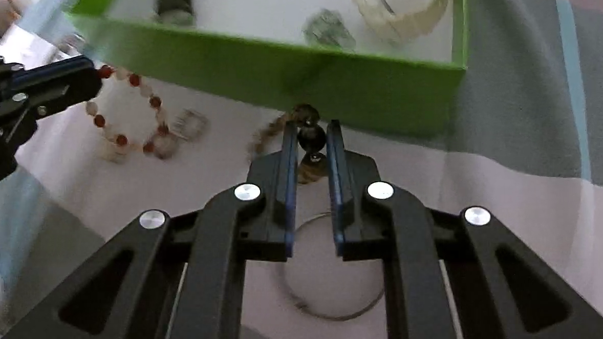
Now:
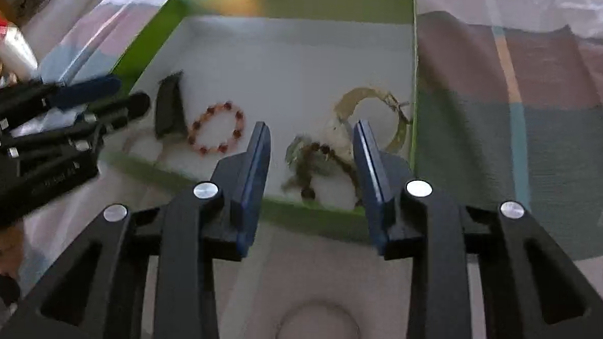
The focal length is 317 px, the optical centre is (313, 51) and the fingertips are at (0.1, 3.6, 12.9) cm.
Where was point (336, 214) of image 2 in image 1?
[369, 60]
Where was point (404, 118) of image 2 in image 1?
out of view
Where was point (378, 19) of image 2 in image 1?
out of view
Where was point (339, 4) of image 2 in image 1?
out of view
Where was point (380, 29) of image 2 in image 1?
out of view
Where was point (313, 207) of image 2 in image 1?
[337, 53]
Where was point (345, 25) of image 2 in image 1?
out of view
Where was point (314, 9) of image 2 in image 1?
out of view
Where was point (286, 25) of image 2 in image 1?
out of view
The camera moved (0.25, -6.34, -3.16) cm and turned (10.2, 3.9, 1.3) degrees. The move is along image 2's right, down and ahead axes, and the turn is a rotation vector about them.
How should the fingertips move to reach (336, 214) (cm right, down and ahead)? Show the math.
Same point in image 1: (369, 60)
Lens distortion: too large to triangulate
Depth ≈ 16.1 cm
Right of the camera ≈ 1.3 cm
Down from the camera ≈ 9.2 cm
Offset = (right, down, depth) − fingertips = (1.3, 9.2, 16.1) − (0.1, 3.6, 12.9) = (1.2, 5.6, 3.2) cm
Would the fingertips close on that exact spot? no
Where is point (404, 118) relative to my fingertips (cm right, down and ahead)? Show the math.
Same point in image 1: out of view, so can't triangulate
Depth ≈ 22.7 cm
Right of the camera ≈ 6.8 cm
Down from the camera ≈ 5.0 cm
Offset = (right, down, depth) − fingertips = (6.8, 5.0, 22.7) − (0.1, 3.6, 12.9) = (6.7, 1.4, 9.8) cm
Would the fingertips close on that exact spot? no
